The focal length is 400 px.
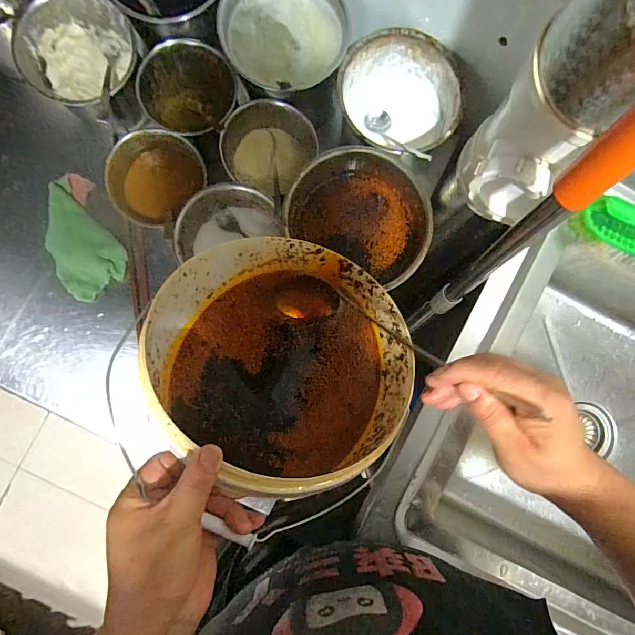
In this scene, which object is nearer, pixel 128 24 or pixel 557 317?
pixel 128 24

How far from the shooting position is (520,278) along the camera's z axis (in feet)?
1.635

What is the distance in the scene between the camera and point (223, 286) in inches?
17.37

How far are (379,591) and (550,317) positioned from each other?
56.2 cm

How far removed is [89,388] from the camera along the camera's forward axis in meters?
0.607

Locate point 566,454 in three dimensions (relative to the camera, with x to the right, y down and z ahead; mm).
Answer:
(175, 97, 262)

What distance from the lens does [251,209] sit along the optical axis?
22.21 inches

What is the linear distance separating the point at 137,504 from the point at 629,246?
579 mm

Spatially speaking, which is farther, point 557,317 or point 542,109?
point 557,317

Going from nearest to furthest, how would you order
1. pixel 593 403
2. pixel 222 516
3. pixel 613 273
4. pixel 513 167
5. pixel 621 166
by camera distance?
pixel 621 166 < pixel 222 516 < pixel 513 167 < pixel 613 273 < pixel 593 403

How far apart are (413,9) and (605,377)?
631 millimetres

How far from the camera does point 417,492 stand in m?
0.477

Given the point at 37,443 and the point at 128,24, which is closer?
the point at 128,24

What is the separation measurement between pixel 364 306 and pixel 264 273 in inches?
4.52

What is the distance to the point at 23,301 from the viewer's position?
599 millimetres

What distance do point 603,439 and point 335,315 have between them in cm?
56.3

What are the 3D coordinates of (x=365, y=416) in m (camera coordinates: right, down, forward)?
(0.054, 0.110, 0.432)

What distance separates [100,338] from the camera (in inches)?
23.79

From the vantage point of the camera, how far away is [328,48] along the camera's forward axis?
1.753 feet

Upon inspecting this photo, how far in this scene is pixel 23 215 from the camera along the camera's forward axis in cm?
60.9

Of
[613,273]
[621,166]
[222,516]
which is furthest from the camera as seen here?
[613,273]

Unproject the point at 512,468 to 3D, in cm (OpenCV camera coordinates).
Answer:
(14.2, 11.0, 27.4)

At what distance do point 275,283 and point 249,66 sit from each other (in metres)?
0.288
